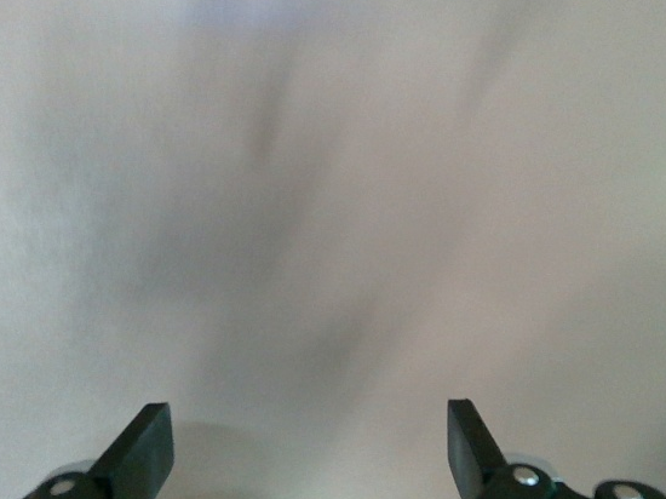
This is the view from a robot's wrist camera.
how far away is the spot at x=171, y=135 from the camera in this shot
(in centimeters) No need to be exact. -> 21 cm
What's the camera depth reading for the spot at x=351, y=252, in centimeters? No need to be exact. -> 27 cm
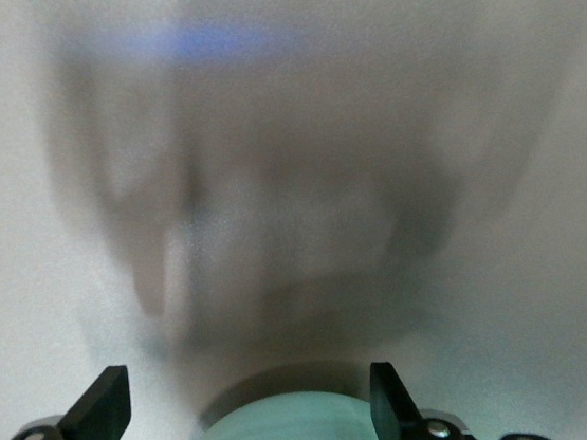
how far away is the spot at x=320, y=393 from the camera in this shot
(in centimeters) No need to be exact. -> 18 cm
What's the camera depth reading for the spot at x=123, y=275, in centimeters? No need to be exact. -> 16 cm
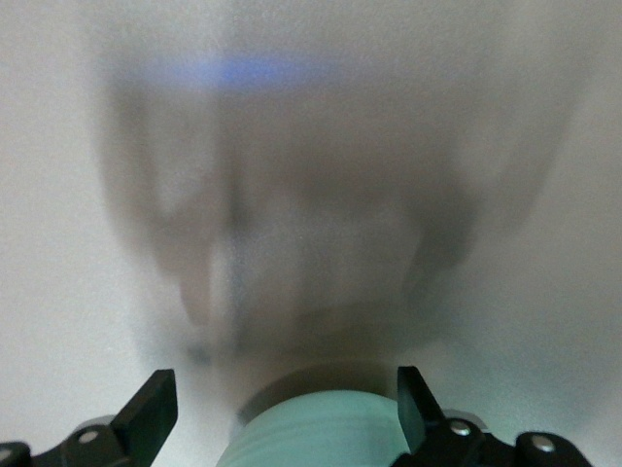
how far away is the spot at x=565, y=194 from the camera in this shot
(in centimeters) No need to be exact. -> 15 cm
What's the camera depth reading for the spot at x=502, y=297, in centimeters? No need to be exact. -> 17 cm
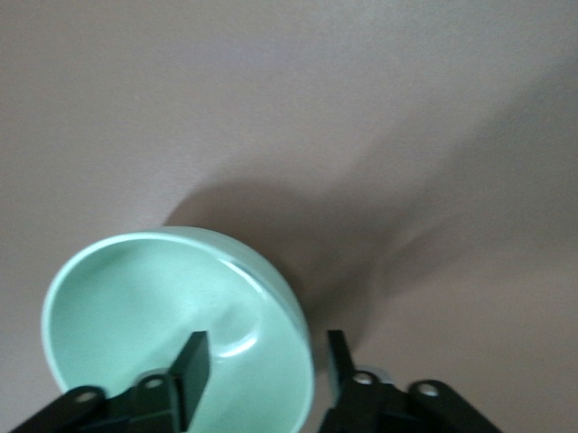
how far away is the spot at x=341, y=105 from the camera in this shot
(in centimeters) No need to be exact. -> 18 cm
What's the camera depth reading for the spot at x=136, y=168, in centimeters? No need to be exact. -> 20 cm
